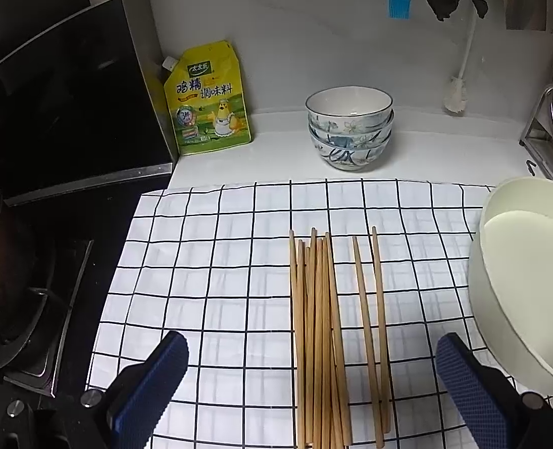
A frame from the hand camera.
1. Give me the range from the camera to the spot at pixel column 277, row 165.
18.2 inches
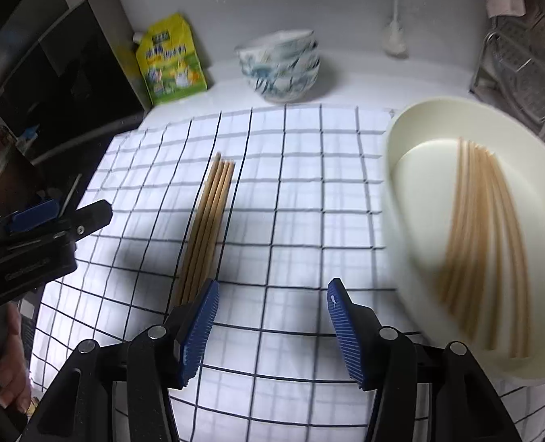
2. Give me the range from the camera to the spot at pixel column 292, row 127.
11.8 inches
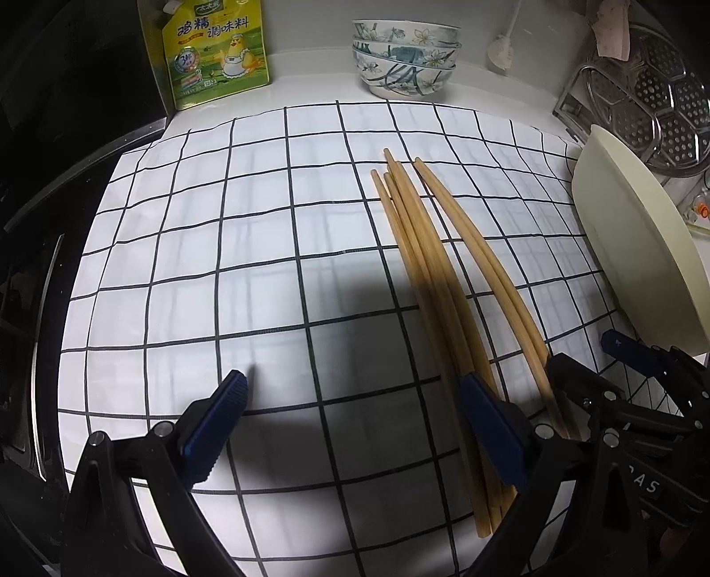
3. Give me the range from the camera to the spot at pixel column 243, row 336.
4.9 inches
